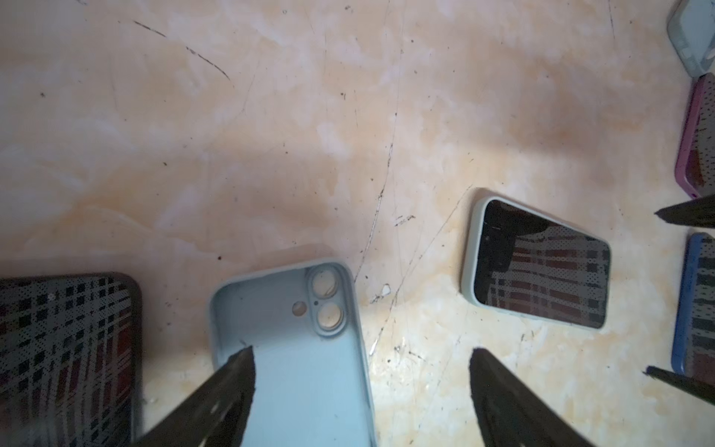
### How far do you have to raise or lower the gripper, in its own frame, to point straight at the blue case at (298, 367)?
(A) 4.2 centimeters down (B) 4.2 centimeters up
A

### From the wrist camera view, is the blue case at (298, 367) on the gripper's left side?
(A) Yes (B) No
A

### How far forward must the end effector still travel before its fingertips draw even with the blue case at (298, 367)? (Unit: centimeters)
2.9 centimeters.

